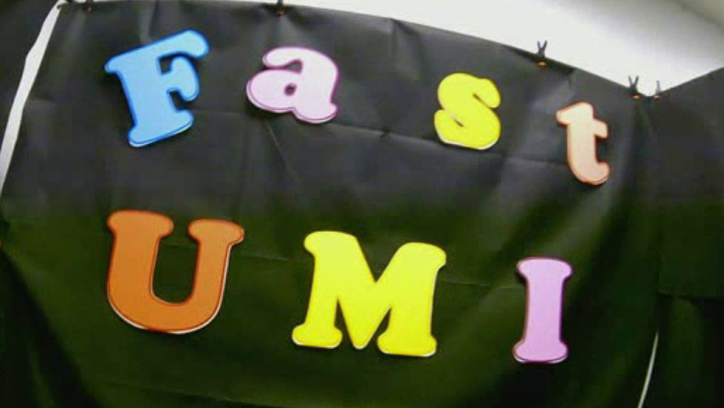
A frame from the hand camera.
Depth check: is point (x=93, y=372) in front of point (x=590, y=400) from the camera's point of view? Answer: Yes.
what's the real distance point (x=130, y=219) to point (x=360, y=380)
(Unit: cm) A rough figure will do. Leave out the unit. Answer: 67
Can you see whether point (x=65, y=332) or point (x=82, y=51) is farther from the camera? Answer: point (x=82, y=51)
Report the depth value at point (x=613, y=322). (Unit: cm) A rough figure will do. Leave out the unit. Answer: 103
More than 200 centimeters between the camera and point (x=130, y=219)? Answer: No.
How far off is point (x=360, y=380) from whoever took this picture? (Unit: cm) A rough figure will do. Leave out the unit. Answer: 94
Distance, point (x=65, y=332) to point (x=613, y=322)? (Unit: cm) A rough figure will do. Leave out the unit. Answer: 136
